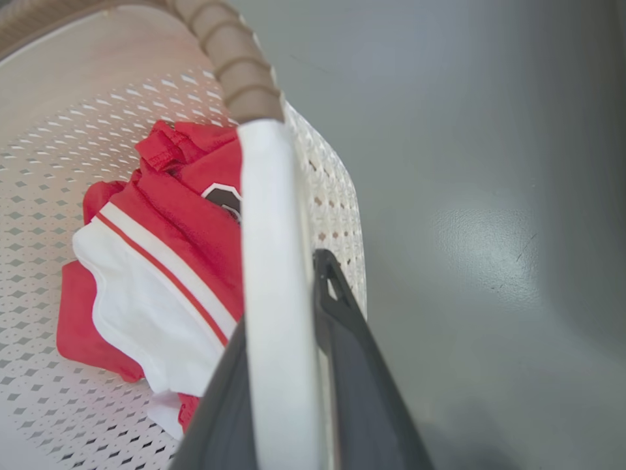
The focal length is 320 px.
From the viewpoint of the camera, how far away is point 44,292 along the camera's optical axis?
0.220m

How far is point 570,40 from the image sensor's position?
314 millimetres

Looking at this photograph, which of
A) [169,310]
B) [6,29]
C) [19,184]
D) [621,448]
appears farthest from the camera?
[621,448]

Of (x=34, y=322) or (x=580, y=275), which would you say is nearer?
(x=34, y=322)

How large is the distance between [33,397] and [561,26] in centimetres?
55.3

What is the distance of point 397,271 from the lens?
352mm

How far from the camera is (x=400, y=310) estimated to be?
0.350 meters

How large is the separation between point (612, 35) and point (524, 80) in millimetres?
83

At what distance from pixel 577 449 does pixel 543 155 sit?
0.272m

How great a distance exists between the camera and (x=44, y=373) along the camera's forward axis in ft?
0.691

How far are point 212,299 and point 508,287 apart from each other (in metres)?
0.293

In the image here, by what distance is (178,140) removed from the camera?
0.171m

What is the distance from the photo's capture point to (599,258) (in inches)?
11.76

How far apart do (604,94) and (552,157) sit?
0.072m

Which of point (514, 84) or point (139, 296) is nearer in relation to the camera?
point (139, 296)

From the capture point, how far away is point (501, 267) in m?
0.324

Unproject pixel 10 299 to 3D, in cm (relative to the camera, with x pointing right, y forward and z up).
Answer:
(-21.6, 20.5, -4.7)

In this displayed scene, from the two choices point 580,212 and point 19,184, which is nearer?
point 19,184

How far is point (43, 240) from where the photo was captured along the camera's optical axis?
21.8 centimetres

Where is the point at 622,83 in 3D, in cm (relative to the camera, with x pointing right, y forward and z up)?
(28.5, 29.8, 14.0)

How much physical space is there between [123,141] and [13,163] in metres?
0.072

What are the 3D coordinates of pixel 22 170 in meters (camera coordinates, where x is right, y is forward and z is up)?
(-0.194, 0.193, 0.044)

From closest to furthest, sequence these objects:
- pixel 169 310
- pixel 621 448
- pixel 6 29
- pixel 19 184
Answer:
pixel 6 29
pixel 169 310
pixel 19 184
pixel 621 448
